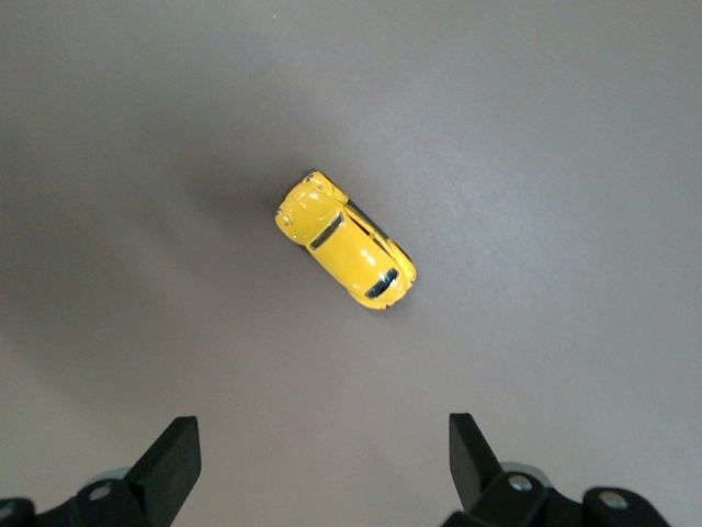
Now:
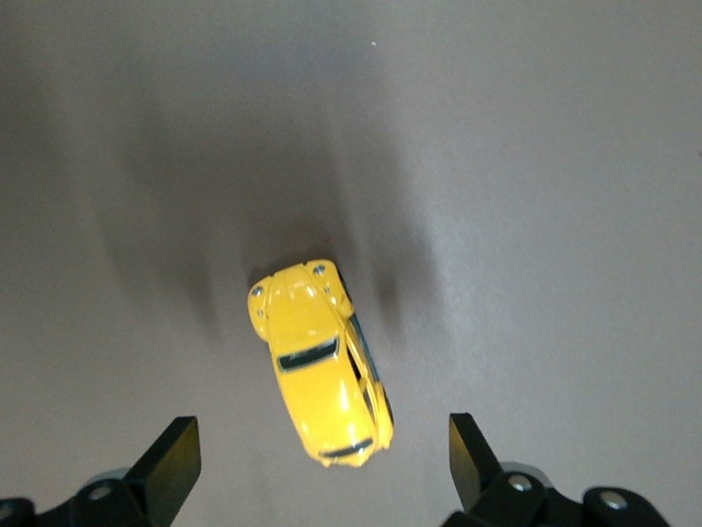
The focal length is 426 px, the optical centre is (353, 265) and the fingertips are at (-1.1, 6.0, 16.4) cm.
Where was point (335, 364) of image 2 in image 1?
[345, 228]
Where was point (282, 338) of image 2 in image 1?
[306, 232]
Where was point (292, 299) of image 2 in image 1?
[303, 206]
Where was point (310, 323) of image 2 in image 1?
[319, 213]
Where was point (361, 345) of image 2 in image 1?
[363, 217]
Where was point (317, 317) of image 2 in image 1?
[322, 207]
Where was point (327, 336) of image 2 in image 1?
[333, 215]
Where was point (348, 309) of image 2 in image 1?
[340, 194]
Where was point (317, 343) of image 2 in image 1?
[329, 223]
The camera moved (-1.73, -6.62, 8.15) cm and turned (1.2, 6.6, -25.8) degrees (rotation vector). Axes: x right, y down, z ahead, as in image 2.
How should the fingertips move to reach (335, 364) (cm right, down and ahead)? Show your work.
In image 1: (345, 228)
Lens distortion: small
Corrected for the turn = (345, 228) rotated by (-1.2, -6.6, 25.8) degrees = (312, 226)
Parallax in y = 226 - 364 = -138 px
Pixels from centre = 226 - 265 = -39 px
Depth = (focal length * move down - pixels from centre * move ahead) / parallax = (426 * (-6.62) - (-39) * 8.15) / (-138) = (-2820.12 - (-317.85)) / (-138) = -2502.27 / (-138) = 18.1 cm
Right of the camera = (x - centre x) * depth / focal length = (335 - 353) * 18.1 / 426 = -0.8 cm
Down from the camera = (y - centre y) * depth / focal length = (364 - 265) * 18.1 / 426 = 4.2 cm
From the fingertips = (right, down, depth) - fingertips = (-0.8, 4.2, 18.1) - (-1.1, 6.0, 16.4) = (0.3, -1.8, 1.7) cm
Would the fingertips close on that exact spot? no
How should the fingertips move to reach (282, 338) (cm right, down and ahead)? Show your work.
In image 1: (306, 232)
Lens distortion: small
Corrected for the turn = (306, 232) rotated by (-1.2, -6.6, 25.8) degrees = (275, 212)
Parallax in y = 212 - 338 = -126 px
Pixels from centre = 212 - 265 = -53 px
Depth = (focal length * move down - pixels from centre * move ahead) / parallax = (426 * (-6.62) - (-53) * 8.15) / (-126) = (-2820.12 - (-431.95)) / (-126) = -2388.17 / (-126) = 19.0 cm
Right of the camera = (x - centre x) * depth / focal length = (282 - 353) * 19.0 / 426 = -3.2 cm
Down from the camera = (y - centre y) * depth / focal length = (338 - 265) * 19.0 / 426 = 3.3 cm
From the fingertips = (right, down, depth) - fingertips = (-3.2, 3.3, 19.0) - (-1.1, 6.0, 16.4) = (-2.1, -2.7, 2.6) cm
Would the fingertips close on that exact spot? no
